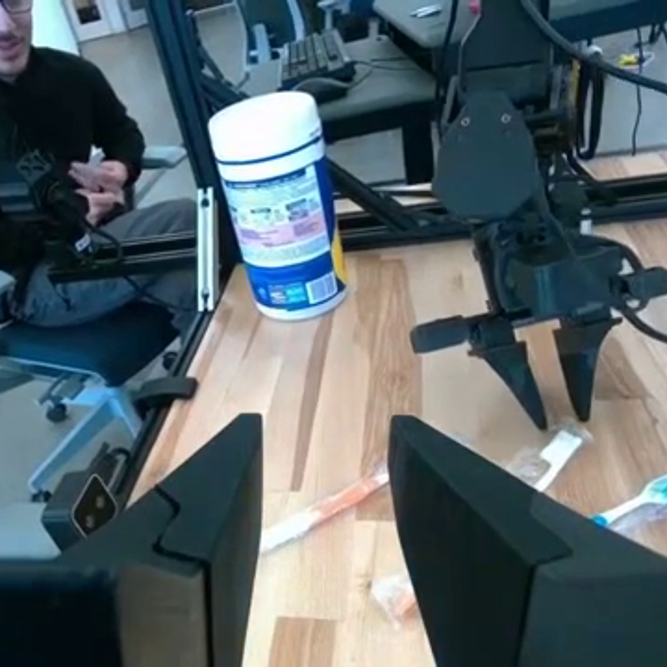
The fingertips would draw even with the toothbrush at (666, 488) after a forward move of 22.5 cm.
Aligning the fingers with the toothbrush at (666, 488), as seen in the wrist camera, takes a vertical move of 16.8 cm down.
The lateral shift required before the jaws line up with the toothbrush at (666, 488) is 24.1 cm to the right.
